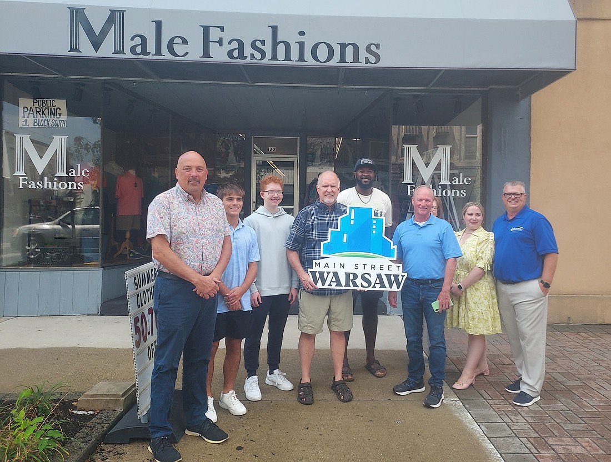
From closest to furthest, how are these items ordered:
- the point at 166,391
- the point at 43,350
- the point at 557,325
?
the point at 166,391 < the point at 43,350 < the point at 557,325

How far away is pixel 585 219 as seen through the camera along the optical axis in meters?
6.59

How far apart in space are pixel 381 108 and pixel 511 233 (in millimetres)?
3926

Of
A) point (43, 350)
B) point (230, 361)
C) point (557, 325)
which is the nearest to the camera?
point (230, 361)

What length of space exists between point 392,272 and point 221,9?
11.5 feet

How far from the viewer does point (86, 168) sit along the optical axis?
667 centimetres

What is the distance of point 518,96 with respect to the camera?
6449 millimetres

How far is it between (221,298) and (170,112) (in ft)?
19.8

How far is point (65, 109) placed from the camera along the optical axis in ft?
21.7

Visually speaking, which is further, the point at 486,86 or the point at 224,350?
the point at 486,86

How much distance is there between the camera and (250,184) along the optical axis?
9.59m

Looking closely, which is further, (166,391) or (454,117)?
(454,117)

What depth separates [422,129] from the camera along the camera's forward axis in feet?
22.8

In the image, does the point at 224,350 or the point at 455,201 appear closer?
the point at 224,350

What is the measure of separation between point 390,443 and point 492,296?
1.77 meters

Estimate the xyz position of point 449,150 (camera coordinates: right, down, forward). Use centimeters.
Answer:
(225, -126, 692)

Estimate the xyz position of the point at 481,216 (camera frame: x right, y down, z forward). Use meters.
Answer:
(1.68, -0.14, 4.23)

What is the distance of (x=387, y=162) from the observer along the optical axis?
7102 millimetres

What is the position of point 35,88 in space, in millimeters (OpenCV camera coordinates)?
(-3982, -2099, 6516)

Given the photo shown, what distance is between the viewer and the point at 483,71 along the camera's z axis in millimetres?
5805

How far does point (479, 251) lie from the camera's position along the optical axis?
13.7 feet

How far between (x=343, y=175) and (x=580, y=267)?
4.25 metres

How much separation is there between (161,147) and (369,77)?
4308 mm
